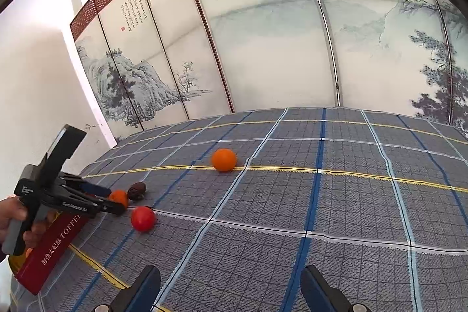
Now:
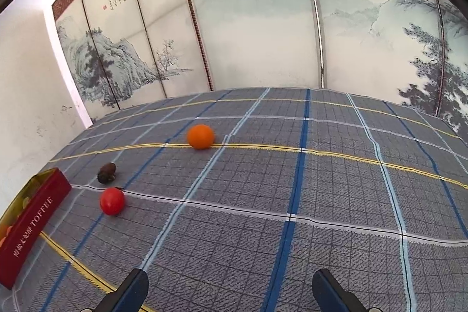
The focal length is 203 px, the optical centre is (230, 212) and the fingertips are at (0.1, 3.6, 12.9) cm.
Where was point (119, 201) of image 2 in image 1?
[149, 218]
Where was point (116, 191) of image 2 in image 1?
[146, 210]
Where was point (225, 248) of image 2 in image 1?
[248, 262]
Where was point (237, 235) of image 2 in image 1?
[258, 250]
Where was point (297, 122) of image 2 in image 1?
[313, 143]
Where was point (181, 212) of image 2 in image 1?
[208, 230]
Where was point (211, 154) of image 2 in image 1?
[234, 176]
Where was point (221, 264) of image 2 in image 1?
[244, 276]
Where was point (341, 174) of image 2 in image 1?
[354, 192]
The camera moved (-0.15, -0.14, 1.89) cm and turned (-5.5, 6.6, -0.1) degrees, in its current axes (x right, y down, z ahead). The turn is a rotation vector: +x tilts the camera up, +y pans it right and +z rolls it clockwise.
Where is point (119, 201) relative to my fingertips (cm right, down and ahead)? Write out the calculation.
In image 1: (149, 218)
Lens distortion: too large to triangulate
Depth by eye ≈ 19.6 cm
Right of the camera ≈ -12.1 cm
Down from the camera ≈ -1.2 cm
Offset = (right, down, depth) − fingertips = (-12.1, -1.2, 19.6) − (0.1, 3.6, 12.9) = (-12.2, -4.8, 6.7) cm
Between the fingers? no
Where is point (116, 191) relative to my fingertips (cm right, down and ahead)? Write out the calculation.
In image 1: (146, 210)
Lens distortion: too large to triangulate
Depth by eye ≈ 19.6 cm
Right of the camera ≈ -12.5 cm
Down from the camera ≈ -2.2 cm
Offset = (right, down, depth) − fingertips = (-12.5, -2.2, 19.6) − (0.1, 3.6, 12.9) = (-12.6, -5.8, 6.7) cm
Between the fingers? no
